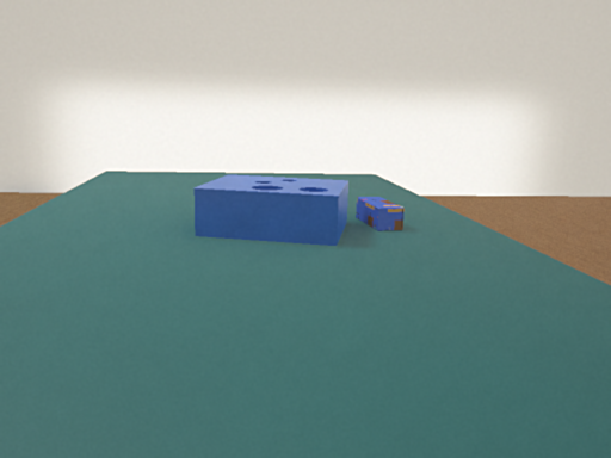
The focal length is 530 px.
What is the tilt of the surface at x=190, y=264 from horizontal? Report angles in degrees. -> 0
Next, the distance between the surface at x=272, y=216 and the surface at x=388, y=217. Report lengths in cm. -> 13.1
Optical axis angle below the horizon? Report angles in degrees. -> 13
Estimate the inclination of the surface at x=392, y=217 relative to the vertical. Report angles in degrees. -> 0
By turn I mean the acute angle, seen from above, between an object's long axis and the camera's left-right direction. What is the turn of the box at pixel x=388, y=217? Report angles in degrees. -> 76
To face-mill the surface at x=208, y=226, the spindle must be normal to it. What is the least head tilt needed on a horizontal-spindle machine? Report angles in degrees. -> 0
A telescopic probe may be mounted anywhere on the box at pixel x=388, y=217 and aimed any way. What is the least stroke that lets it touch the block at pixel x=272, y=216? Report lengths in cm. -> 1.8
